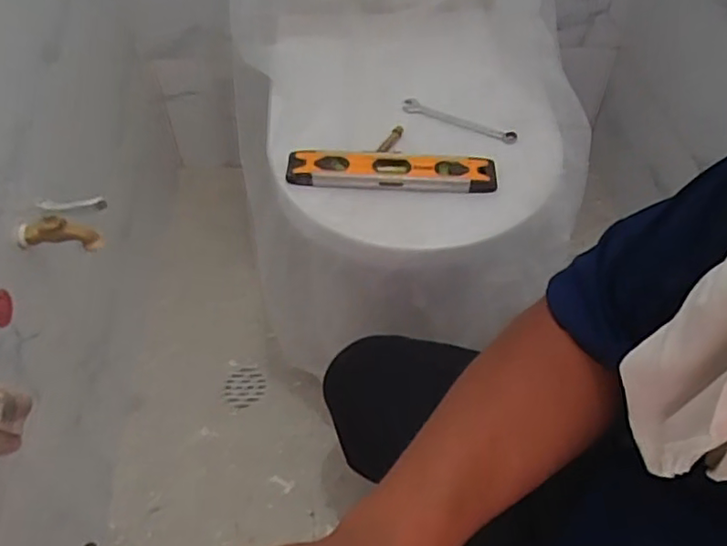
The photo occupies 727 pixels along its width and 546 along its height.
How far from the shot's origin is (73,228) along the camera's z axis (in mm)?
628

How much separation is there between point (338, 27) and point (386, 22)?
0.276 feet

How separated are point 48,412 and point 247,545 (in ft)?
0.973

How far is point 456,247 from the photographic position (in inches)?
23.78

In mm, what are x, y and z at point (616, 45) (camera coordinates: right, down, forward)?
(489, -441, 1159)

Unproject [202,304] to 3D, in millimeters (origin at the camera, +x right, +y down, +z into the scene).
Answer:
(-265, 51, 1028)

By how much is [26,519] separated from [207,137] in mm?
765

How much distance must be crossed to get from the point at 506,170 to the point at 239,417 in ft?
1.796

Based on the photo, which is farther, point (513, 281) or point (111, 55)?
point (111, 55)

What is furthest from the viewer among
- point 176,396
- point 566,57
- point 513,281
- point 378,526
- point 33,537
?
point 566,57

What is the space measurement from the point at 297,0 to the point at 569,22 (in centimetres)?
55.7

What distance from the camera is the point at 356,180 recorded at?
63.7cm

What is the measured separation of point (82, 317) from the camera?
3.079 feet

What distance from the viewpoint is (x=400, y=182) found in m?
0.642

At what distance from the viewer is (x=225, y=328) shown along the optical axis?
3.343 ft

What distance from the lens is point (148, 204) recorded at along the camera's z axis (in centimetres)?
121.7

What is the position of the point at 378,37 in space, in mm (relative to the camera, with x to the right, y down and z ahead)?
(21, -331, 853)

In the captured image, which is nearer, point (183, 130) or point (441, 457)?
point (441, 457)

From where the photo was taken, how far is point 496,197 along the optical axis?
2.113ft

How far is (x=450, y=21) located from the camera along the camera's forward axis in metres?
0.836

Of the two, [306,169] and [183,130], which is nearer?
[306,169]

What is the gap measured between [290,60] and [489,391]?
548 millimetres

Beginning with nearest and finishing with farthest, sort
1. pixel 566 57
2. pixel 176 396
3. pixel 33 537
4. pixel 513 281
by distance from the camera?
pixel 513 281
pixel 33 537
pixel 176 396
pixel 566 57
